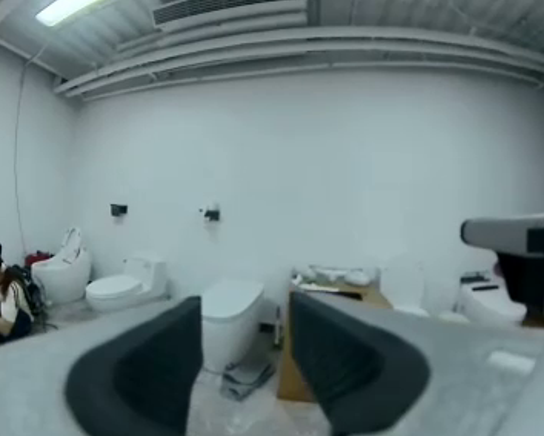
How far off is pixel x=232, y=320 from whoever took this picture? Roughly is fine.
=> around 1.4 m
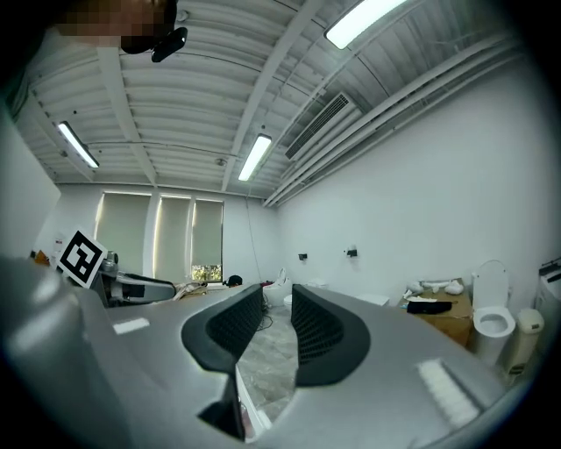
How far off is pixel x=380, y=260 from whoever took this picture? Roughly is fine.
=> around 1.4 m
